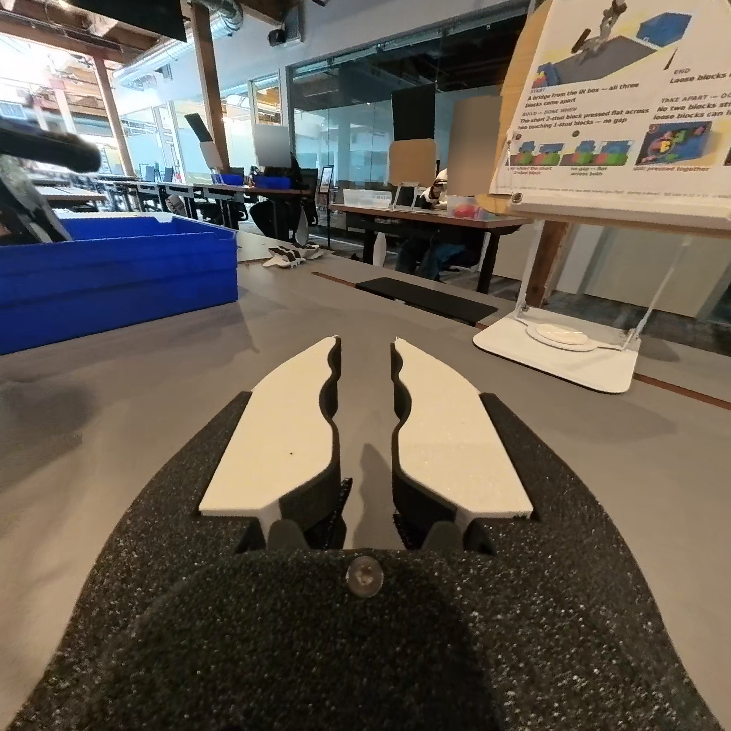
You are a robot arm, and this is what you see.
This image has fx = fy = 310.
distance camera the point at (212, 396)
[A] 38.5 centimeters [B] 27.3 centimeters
[B] 27.3 centimeters
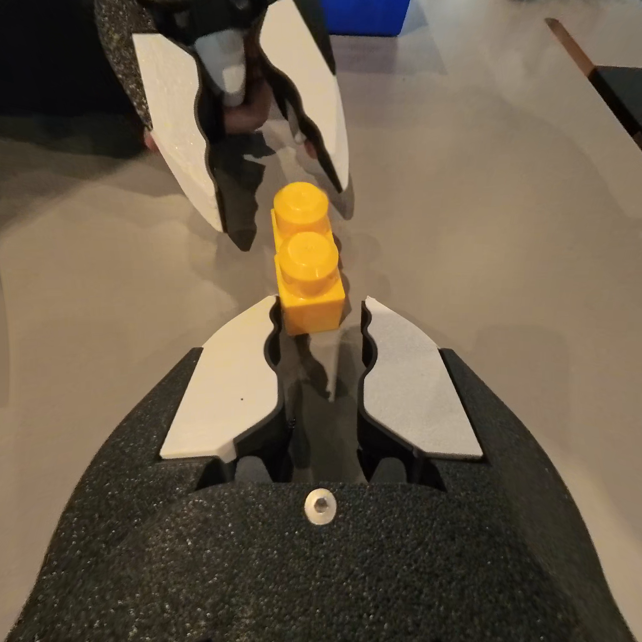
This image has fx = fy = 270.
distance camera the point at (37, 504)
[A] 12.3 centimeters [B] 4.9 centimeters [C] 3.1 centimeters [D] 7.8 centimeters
[A] 12.3 centimeters
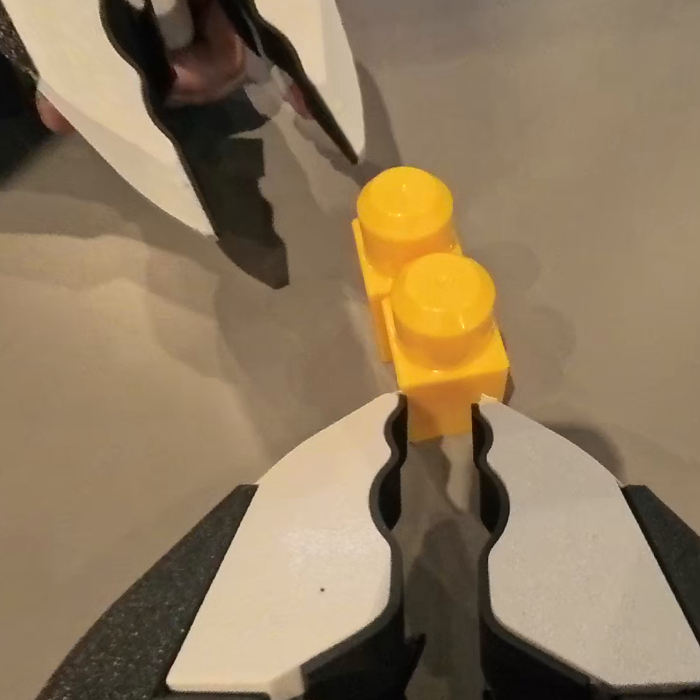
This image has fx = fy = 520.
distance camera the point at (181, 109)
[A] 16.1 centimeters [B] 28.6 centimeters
[B] 28.6 centimeters
